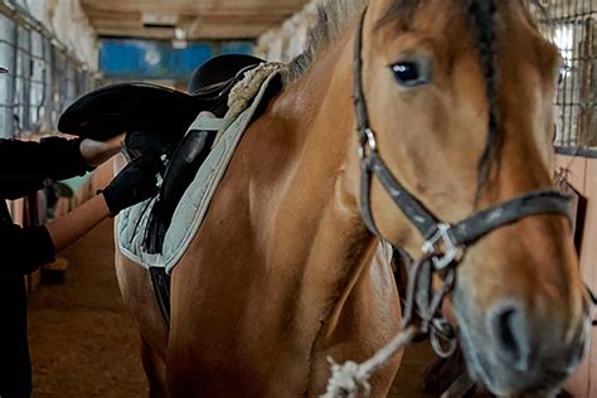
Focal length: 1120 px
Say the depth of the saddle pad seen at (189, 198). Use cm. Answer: About 243 centimeters
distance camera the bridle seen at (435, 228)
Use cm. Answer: About 176 centimeters
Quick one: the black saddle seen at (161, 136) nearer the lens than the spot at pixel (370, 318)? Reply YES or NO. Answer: NO
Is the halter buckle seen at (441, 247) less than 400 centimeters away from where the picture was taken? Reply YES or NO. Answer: YES
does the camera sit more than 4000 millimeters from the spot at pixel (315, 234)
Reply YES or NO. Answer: NO
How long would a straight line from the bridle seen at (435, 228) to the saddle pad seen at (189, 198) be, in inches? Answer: About 32 inches
